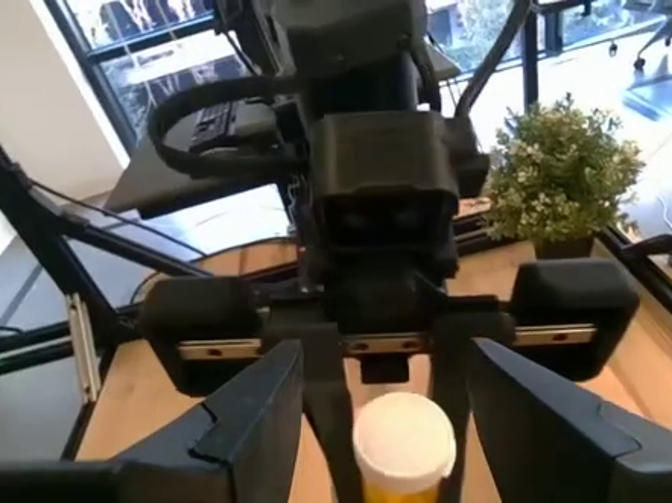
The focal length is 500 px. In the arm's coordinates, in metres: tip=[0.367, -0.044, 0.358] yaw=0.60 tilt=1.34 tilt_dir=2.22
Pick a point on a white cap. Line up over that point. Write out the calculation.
White cap: at (405, 447)
Going straight down, the gripper lands at: (415, 443)
Error right in the image: about -0.003 m
Error up in the image: about -0.001 m
Image right, in the arm's axes = (cos(yaw), sin(yaw)) = (cos(0.60), sin(0.60)) = (0.825, 0.565)
Image up, in the arm's axes = (-sin(yaw), cos(yaw)) = (-0.565, 0.825)
Move = error right * image right + error up * image up = -0.003 * (0.825, 0.565) + (-0.001) * (-0.565, 0.825) = (-0.002, -0.003) m
Target = tip + move = (0.367, -0.044) + (-0.002, -0.003) = (0.365, -0.047) m
Distance to move = sqrt((-0.002)^2 + (-0.003)^2) = 0.004 m
Lined up before moving (within 0.02 m)? 0.004 < 0.02, so yes
